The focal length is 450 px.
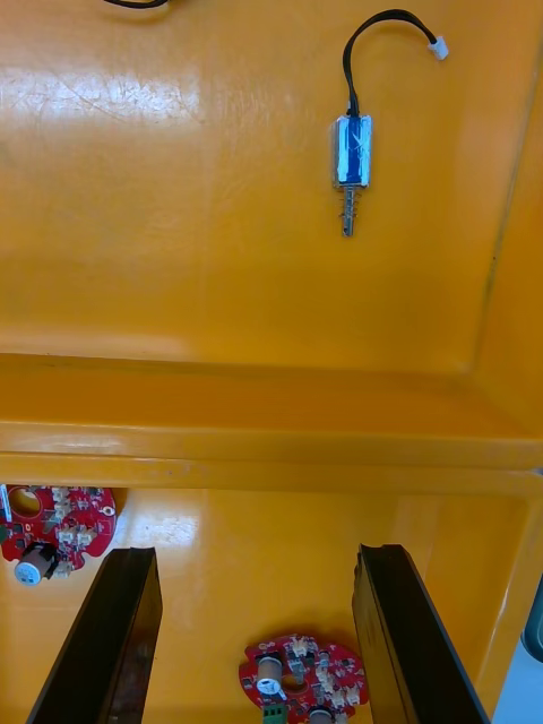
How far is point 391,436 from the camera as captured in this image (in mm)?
188

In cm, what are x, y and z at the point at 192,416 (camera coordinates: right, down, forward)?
(-2.9, 2.8, 19.0)

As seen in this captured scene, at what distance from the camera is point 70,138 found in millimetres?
205

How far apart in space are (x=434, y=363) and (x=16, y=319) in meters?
0.23

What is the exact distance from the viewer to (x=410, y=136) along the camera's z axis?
0.21 metres

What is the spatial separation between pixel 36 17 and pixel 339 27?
0.434ft

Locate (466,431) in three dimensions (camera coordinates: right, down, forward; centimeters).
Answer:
(9.1, 3.5, 19.5)

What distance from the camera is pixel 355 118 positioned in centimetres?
19.4

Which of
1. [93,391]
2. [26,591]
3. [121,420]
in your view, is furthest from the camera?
[26,591]

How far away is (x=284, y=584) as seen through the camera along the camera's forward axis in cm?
29.0

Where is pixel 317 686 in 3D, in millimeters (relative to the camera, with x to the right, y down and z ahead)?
(39, 231, 303)

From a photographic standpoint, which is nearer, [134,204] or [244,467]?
[244,467]

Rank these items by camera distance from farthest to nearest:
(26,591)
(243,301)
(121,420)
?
(26,591)
(243,301)
(121,420)

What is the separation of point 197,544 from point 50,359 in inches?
5.64

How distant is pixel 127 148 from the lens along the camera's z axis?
0.21 meters

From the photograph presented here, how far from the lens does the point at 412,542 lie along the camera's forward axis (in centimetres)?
28.3

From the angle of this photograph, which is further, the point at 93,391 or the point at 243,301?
the point at 243,301

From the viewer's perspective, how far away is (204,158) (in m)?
0.21

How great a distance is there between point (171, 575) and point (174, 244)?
0.21 m

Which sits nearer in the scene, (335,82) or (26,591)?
(335,82)

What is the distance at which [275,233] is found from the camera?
0.731ft

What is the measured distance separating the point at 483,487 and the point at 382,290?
0.348 ft

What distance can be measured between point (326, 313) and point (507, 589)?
0.540 feet
